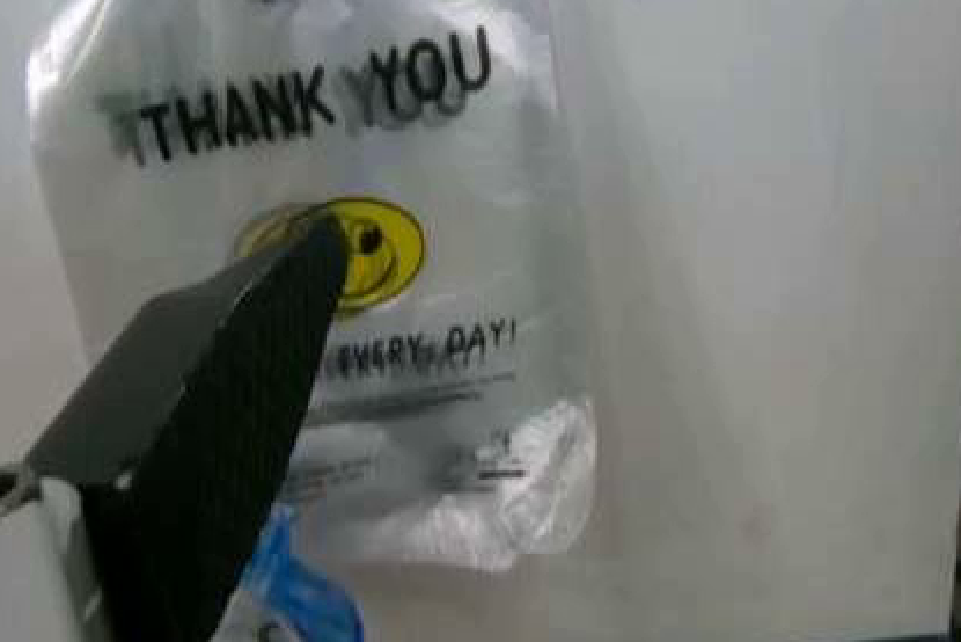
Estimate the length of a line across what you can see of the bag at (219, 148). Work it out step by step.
Physical span ≈ 34.2 cm
Edge pixels: (39, 175), (554, 99)
Span in pixels = √((554 - 39)² + (175 - 99)²) = 521 px
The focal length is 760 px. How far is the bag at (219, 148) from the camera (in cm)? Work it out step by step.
Depth = focal length · physical span / span in pixels = 760 · 34.2 / 521 = 49.9 cm
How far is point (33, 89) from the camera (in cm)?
48.3
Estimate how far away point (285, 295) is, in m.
0.10
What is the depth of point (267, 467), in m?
0.10
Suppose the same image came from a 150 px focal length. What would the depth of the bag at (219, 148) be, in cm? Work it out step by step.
Depth = focal length · physical span / span in pixels = 150 · 34.2 / 521 = 9.8 cm
